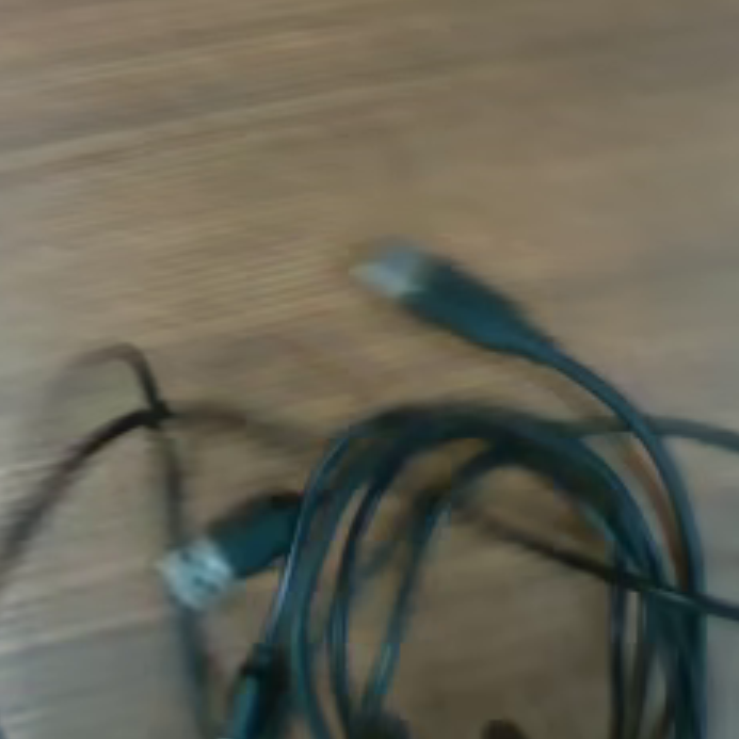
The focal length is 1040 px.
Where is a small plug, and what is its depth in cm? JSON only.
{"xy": [247, 539], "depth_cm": 24.0}
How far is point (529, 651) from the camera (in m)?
0.253
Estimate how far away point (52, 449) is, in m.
0.233
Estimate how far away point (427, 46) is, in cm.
25.4
